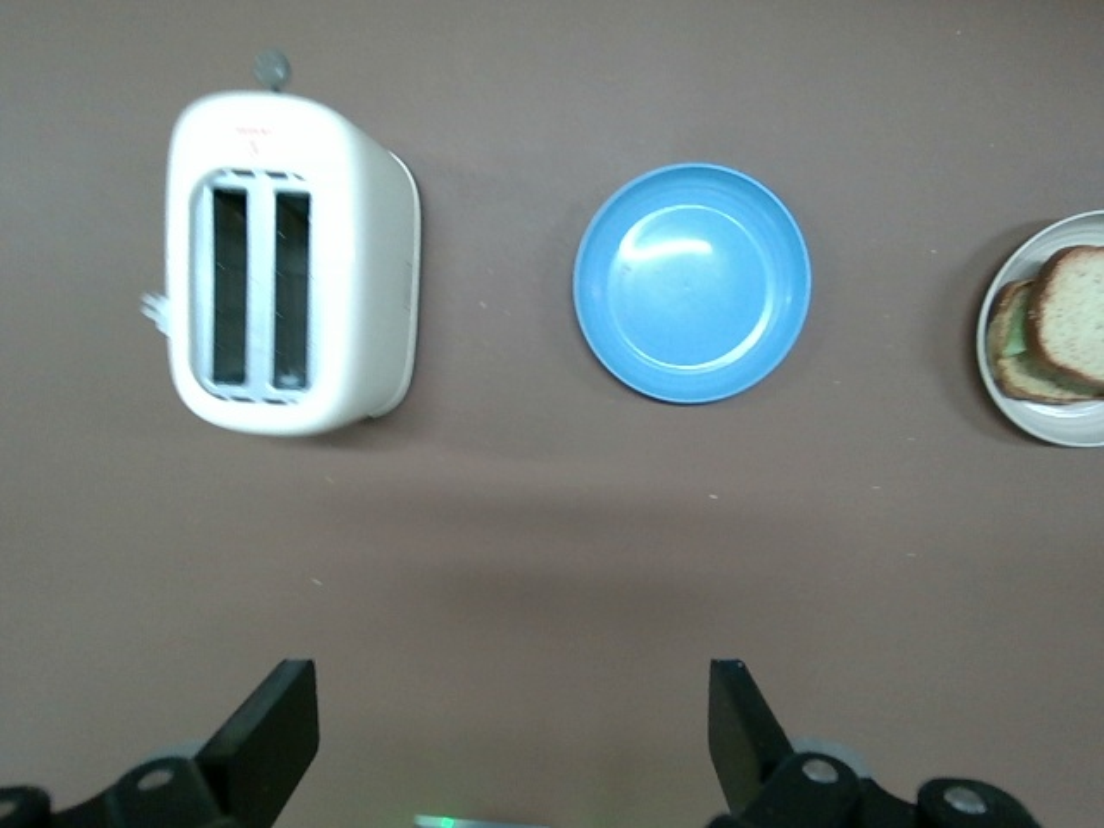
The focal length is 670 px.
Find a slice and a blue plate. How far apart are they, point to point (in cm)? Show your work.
Slice: at (1066, 294), depth ≈ 51.3 cm
Blue plate: at (692, 266), depth ≈ 57.2 cm
Gap across the image ≈ 28.1 cm
Depth gap = 57.2 - 51.3 = 5.9 cm
Total distance = √(gap across the image² + depth gap²) = √(28.1² + 5.9²) = 28.7 cm
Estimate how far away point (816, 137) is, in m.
0.562
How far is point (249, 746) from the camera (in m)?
0.117
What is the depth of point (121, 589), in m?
0.639
